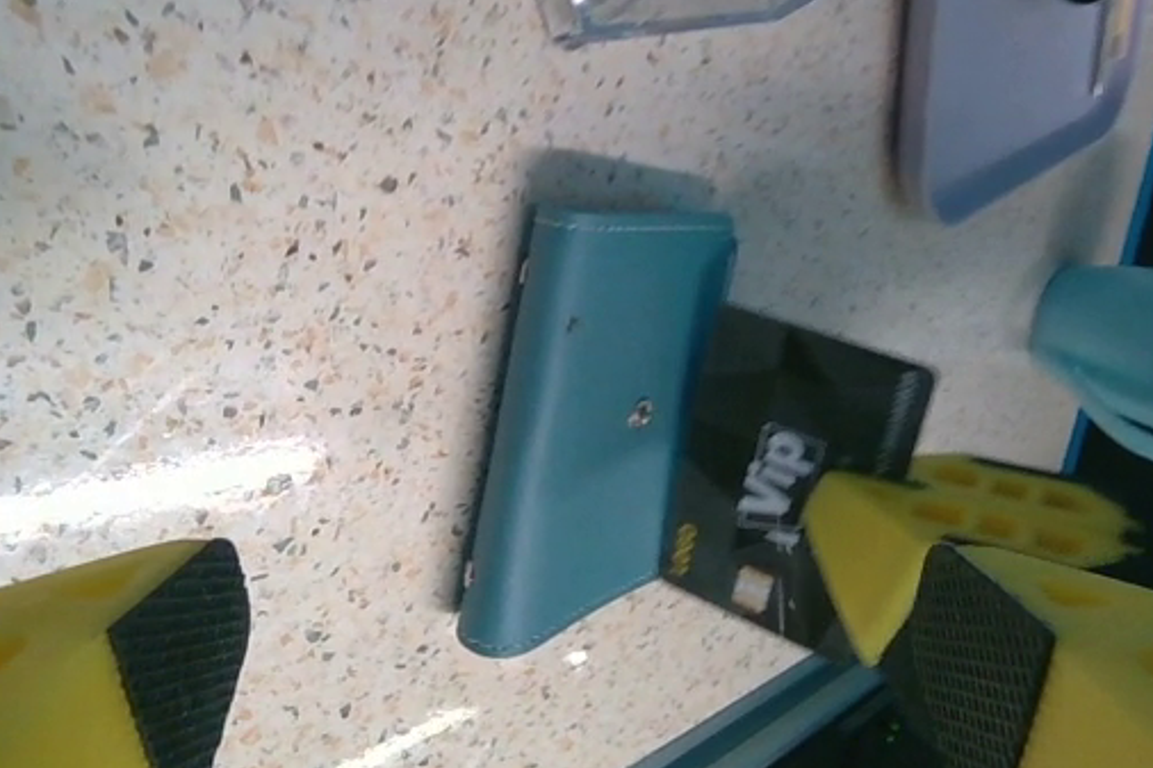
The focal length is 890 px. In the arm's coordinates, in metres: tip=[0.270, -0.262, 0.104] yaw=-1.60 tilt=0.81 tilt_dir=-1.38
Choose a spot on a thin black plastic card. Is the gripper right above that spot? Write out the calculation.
Thin black plastic card: pixel (807, 459)
Spot straight below the gripper: (204, 342)
Gap right in the image: about 0.122 m
Gap up in the image: about -0.052 m
Image right, in the arm's axes = (cos(yaw), sin(yaw)) = (cos(-1.60), sin(-1.60)) = (-0.029, -1.000)
Image up, in the arm's axes = (-sin(yaw), cos(yaw)) = (1.000, -0.029)
Move = gap right * image right + gap up * image up = 0.122 * (-0.029, -1.000) + (-0.052) * (1.000, -0.029) = (-0.056, -0.120) m
Goal = tip + move = (0.270, -0.262) + (-0.056, -0.120) = (0.214, -0.382) m
Length of the move = sqrt((-0.056)^2 + (-0.120)^2) = 0.132 m
Lined up (within 0.02 m)? 0.132 >= 0.02, so no
